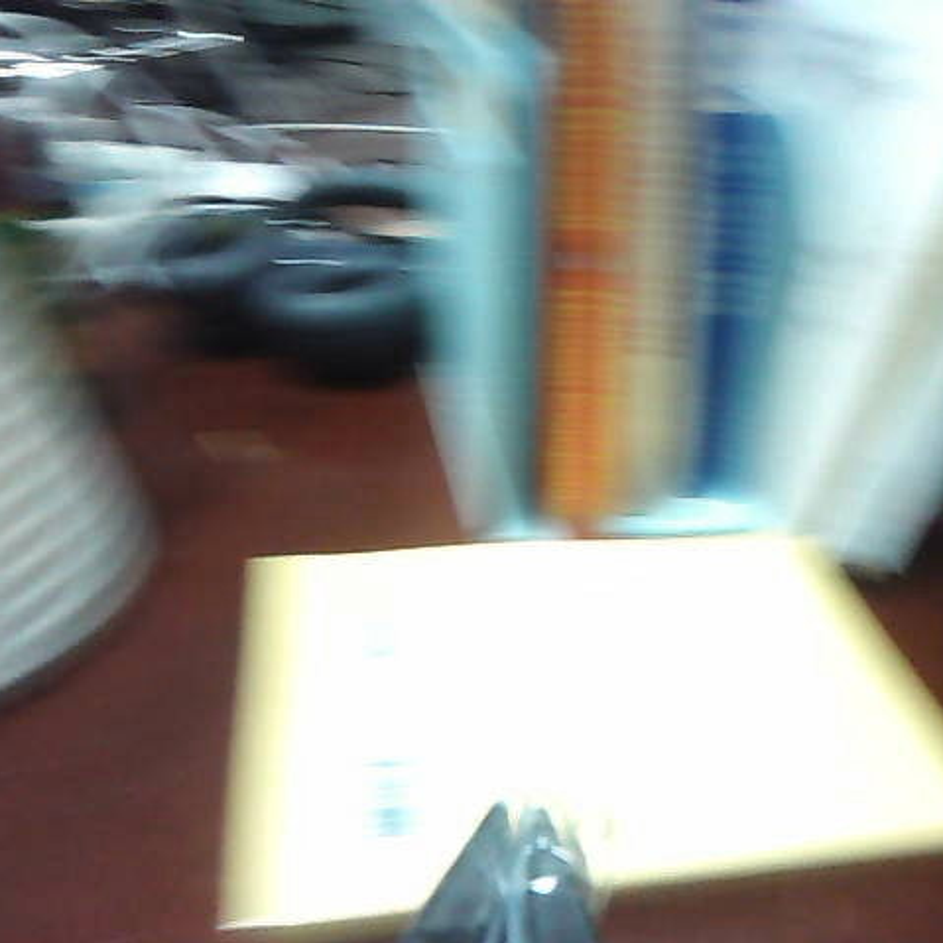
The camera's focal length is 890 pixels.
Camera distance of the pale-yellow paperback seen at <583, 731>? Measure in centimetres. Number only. 25.5
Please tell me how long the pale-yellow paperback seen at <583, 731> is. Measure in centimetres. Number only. 20.9
